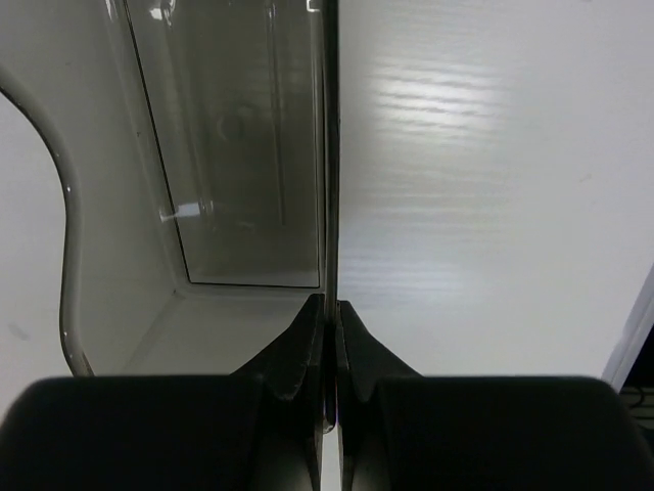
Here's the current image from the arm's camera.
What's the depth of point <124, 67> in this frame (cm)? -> 14.4 cm
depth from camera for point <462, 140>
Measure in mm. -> 160 mm
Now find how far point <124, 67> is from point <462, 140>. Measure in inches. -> 5.1 in
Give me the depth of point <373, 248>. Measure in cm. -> 18.1 cm
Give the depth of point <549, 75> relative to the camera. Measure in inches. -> 5.9 in
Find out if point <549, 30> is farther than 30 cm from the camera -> No
